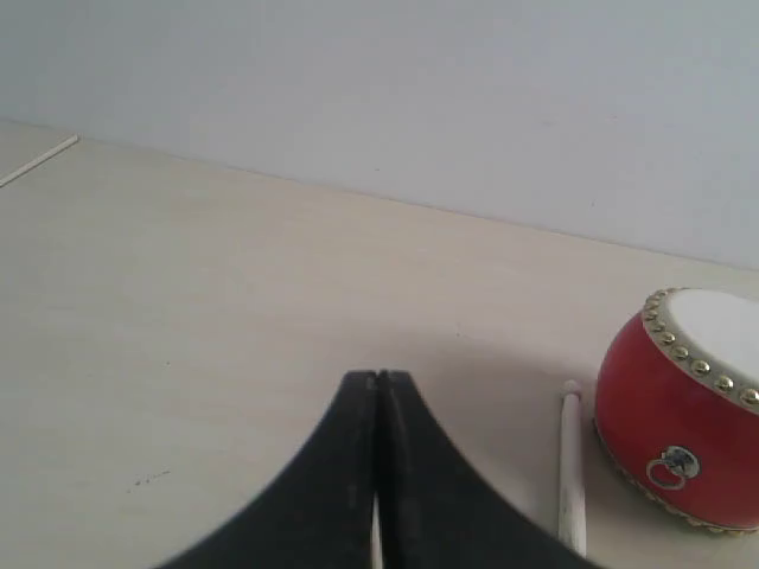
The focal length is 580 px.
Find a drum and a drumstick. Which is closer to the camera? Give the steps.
Drum: at (682, 415), depth ≈ 32.4 cm
Drumstick: at (572, 475), depth ≈ 36.8 cm
Comparison: 32.4 < 36.8
Closer: drum
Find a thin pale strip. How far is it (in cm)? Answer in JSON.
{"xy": [38, 160], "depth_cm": 61.4}
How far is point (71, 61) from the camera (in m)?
0.638
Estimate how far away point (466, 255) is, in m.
0.601
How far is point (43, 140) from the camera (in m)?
0.659
